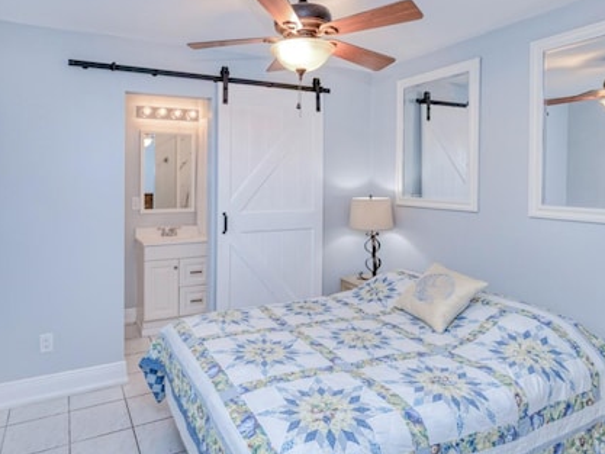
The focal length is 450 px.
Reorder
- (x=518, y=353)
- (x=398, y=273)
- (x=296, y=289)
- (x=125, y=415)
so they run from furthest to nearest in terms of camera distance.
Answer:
(x=296, y=289) > (x=398, y=273) > (x=125, y=415) > (x=518, y=353)

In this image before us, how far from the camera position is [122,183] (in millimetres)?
3189

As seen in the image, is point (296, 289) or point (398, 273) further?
point (296, 289)

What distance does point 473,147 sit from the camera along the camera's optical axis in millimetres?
3251

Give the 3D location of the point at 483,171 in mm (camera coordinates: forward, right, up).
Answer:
(3200, 1248, 382)

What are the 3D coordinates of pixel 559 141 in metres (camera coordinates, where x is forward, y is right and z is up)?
(2.79, 1.52, 0.51)

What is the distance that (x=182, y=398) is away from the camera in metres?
2.07

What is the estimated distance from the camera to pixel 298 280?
12.9 feet

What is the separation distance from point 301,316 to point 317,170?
165 cm

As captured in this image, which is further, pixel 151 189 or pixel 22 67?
pixel 151 189

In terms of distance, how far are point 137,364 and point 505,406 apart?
9.08 feet

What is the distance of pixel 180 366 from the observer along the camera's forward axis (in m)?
2.15

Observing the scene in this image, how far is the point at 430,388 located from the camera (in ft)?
5.98

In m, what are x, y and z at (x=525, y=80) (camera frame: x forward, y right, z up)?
(2.92, 1.39, 0.92)

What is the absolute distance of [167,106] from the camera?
4.55m

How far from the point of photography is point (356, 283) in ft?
12.7

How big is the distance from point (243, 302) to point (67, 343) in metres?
1.35

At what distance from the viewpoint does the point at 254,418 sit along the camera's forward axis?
156cm

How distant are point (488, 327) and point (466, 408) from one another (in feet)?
2.56

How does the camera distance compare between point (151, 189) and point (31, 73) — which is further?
point (151, 189)

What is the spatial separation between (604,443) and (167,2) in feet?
10.5

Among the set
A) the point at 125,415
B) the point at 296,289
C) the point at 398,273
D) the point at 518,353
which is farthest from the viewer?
the point at 296,289

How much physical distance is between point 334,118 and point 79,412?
3051 millimetres
